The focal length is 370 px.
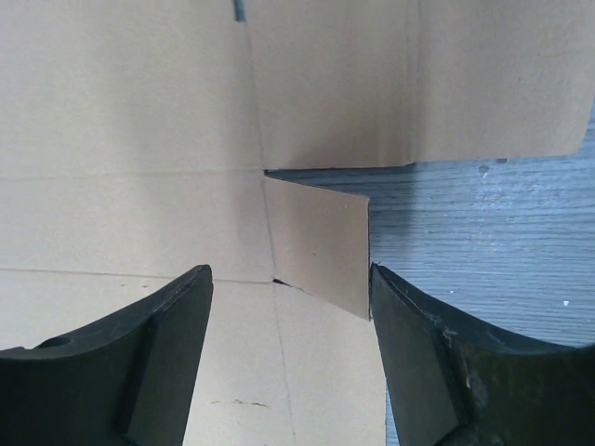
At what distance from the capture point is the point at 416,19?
131 mm

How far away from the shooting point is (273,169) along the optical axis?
6.65 inches

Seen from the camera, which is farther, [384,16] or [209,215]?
[209,215]

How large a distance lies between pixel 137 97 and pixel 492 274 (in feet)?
0.600

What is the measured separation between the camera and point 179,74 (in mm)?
160

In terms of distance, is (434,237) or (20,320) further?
(20,320)

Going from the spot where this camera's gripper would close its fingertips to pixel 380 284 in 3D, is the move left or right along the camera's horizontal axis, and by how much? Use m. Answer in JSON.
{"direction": "right", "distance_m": 0.034}

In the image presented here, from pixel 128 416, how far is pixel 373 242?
0.408 feet

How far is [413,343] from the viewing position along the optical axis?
0.312ft

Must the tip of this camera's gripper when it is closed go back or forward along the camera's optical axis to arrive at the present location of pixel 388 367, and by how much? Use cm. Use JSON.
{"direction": "back", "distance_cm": 2.8}

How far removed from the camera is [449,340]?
0.074 m

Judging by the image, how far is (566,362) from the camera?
4.4 cm

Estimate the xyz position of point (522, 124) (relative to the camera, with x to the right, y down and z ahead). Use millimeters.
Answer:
(87, -39, 137)

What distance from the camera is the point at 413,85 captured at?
14.0cm

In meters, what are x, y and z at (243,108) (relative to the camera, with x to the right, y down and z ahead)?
(-0.022, -0.052, 0.160)

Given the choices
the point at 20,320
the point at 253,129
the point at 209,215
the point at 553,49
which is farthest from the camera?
the point at 20,320

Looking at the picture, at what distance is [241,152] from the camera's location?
16.9 cm

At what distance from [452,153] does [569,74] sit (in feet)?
0.148

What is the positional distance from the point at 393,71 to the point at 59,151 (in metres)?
0.174

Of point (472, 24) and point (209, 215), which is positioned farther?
point (209, 215)

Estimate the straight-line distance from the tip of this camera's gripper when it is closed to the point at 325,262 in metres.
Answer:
0.028

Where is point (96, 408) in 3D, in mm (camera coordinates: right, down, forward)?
(-35, 33, 65)

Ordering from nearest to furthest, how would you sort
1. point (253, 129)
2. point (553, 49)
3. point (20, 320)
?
point (553, 49) → point (253, 129) → point (20, 320)

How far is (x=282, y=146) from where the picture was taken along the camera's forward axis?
0.163m

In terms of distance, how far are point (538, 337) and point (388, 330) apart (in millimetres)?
101

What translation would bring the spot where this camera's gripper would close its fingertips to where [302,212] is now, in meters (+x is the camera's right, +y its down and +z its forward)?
(0.007, -0.025, 0.022)
